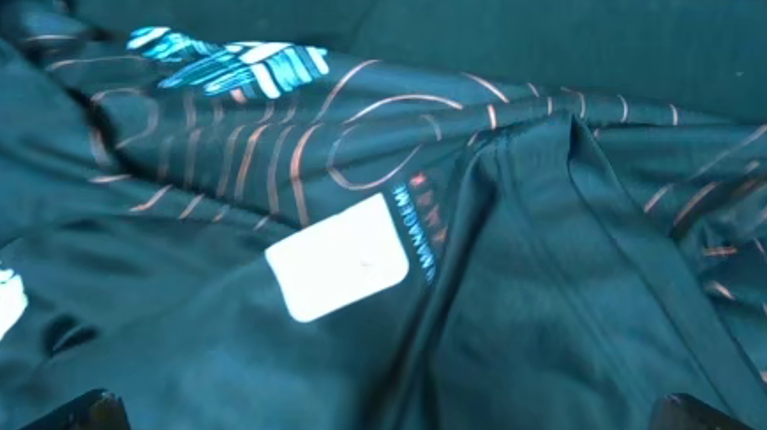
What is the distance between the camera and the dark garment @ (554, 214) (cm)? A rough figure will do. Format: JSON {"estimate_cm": 16}
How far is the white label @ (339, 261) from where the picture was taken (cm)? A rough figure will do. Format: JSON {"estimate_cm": 17}
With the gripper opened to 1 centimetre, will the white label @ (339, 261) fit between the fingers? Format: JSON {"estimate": false}
